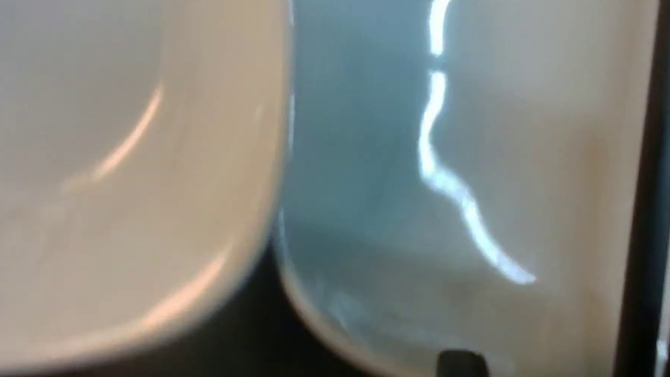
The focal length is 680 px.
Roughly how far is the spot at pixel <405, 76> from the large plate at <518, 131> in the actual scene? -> roughly 2.7 cm
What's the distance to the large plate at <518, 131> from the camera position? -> roughly 14.8 cm
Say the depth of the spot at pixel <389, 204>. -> roughly 15.3 cm
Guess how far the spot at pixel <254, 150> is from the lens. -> roughly 15.2 cm
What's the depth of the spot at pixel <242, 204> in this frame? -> roughly 15.3 cm
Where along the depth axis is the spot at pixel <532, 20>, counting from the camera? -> roughly 14.3 cm
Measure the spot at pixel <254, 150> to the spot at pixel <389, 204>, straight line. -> roughly 3.2 cm
